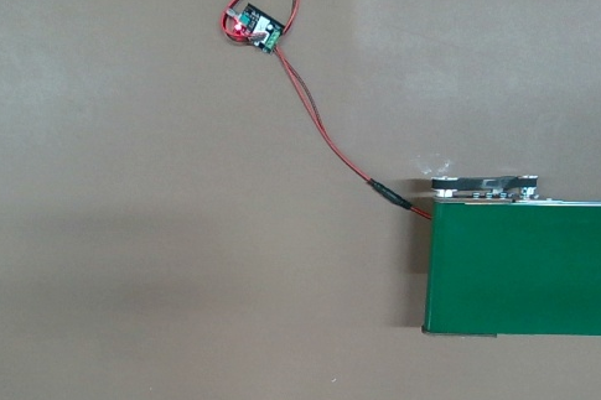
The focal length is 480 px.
**How long is the small circuit board @ (262, 29) physically?**
About 4.8 cm.

**Is the small circuit board @ (262, 29) small enough across to fit a 2 cm opening? (yes/no)**
No

